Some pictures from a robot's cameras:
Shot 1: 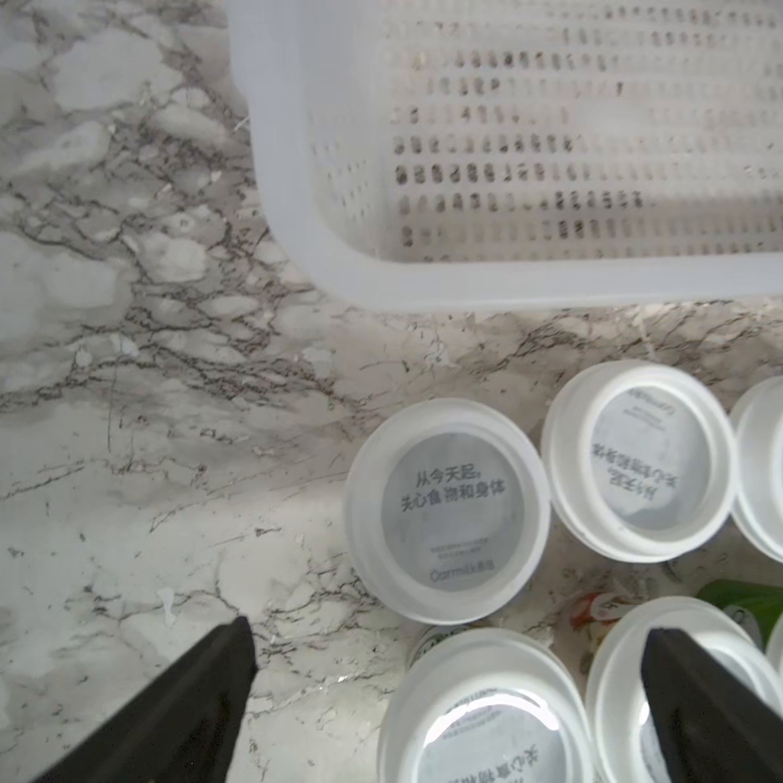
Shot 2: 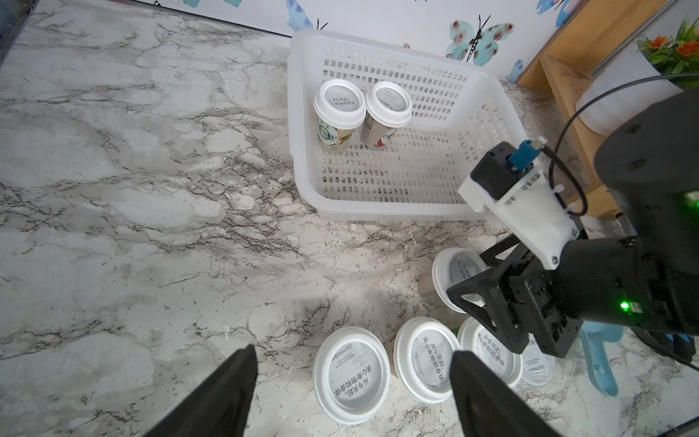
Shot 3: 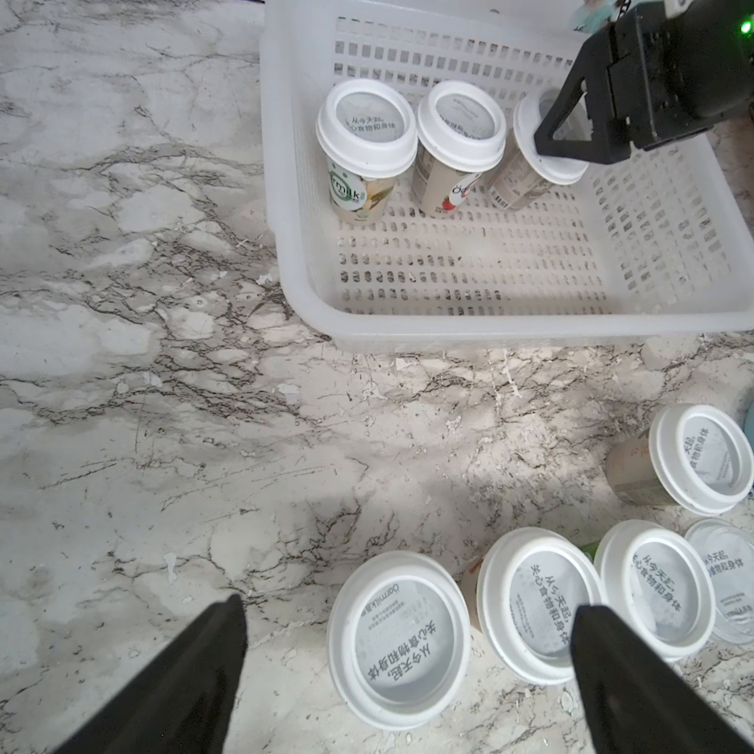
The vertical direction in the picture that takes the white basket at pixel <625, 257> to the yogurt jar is up.
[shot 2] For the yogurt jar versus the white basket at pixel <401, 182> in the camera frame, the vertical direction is up.
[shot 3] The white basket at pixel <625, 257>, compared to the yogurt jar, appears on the right side in the image.
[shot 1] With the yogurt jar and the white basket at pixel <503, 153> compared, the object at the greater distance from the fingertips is the white basket.
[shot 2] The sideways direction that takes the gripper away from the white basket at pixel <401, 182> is left.
